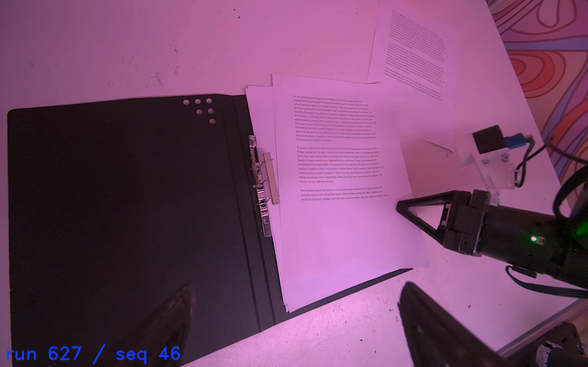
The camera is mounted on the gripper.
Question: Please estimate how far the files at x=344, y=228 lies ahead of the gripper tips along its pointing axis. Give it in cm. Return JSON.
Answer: {"answer_cm": 19.0}

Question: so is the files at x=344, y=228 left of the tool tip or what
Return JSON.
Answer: {"answer": false}

